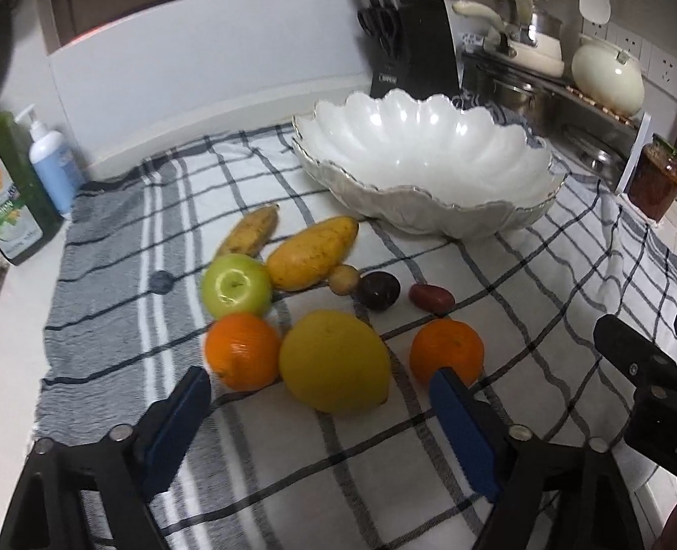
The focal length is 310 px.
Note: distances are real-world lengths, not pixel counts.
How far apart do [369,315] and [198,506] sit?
0.171 metres

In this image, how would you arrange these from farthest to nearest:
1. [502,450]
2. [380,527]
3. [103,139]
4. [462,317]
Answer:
1. [103,139]
2. [462,317]
3. [380,527]
4. [502,450]

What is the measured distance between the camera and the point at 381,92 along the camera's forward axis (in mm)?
469

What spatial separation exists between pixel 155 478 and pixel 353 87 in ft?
1.963

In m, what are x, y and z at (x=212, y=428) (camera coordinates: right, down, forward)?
(-0.077, 0.094, 0.162)

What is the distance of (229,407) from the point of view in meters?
0.171

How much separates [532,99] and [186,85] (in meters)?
0.598

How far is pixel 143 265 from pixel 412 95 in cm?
46.4

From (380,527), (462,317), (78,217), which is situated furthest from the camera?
(78,217)

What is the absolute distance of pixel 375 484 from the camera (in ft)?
0.466

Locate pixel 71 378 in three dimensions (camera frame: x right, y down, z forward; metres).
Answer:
(-0.214, 0.082, 0.168)

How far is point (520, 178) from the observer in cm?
30.4

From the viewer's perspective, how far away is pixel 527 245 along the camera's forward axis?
0.267 meters

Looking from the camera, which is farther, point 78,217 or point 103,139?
point 103,139

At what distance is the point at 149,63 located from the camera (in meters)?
0.307

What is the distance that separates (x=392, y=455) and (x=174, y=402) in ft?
0.425

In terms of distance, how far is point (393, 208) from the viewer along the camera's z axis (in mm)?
219

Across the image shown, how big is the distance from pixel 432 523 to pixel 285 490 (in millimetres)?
86

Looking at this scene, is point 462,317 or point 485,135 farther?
point 485,135

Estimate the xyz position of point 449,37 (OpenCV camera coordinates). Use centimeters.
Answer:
(19.5, -40.4, 38.5)

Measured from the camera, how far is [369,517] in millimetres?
129

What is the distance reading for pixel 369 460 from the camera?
152 mm

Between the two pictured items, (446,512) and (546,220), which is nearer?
(446,512)
